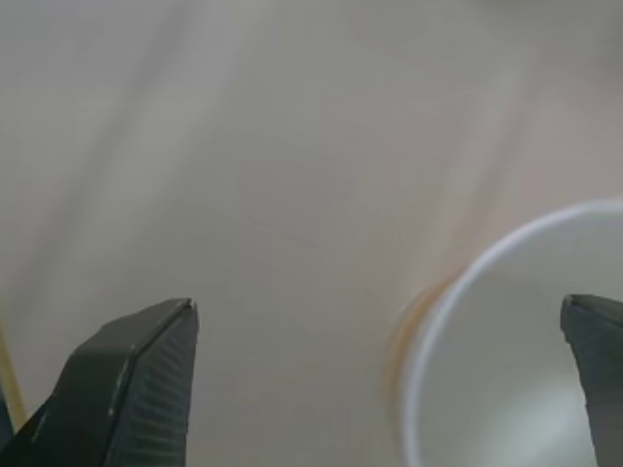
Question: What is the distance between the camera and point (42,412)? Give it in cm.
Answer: The depth is 7.0 centimetres.

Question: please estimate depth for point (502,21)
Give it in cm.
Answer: About 20.8 centimetres from the camera.

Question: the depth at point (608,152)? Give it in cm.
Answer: 20.8 centimetres.

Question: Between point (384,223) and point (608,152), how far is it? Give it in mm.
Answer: 66 millimetres

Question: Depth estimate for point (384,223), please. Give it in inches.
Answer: It's 8.0 inches away.

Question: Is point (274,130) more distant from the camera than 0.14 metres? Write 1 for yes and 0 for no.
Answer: 1

